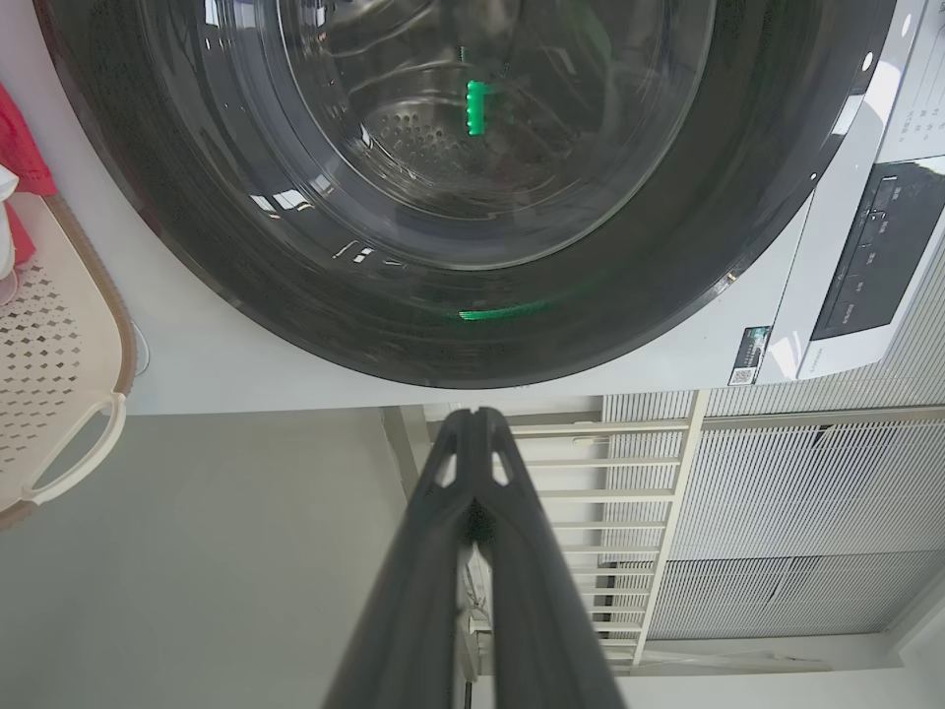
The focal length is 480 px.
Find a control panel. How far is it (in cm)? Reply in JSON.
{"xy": [886, 247], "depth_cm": 46.3}
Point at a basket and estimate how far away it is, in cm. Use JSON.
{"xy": [38, 394], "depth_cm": 42.6}
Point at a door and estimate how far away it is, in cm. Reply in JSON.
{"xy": [481, 129], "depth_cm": 38.6}
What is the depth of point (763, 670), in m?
2.068
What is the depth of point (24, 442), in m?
0.386
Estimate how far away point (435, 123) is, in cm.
38.6
